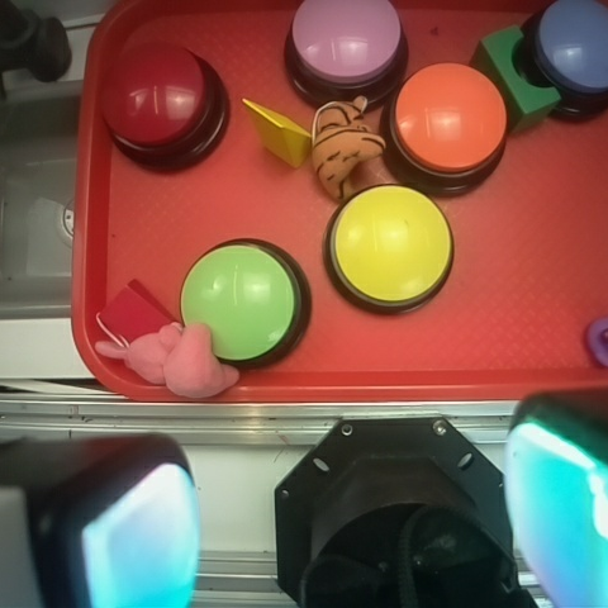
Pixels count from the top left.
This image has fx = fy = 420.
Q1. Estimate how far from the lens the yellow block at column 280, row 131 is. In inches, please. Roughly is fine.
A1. Close to 9 in.

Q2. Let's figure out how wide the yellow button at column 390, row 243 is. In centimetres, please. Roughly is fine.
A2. About 8 cm.

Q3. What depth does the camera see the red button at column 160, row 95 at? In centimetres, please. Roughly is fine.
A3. 26 cm, roughly.

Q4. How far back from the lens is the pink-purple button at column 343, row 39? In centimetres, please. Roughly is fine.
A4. Somewhere near 26 cm.

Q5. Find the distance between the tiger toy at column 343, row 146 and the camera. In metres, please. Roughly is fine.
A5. 0.24 m.

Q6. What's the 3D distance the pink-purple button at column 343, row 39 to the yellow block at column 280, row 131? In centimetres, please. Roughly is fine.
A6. 8 cm or so.

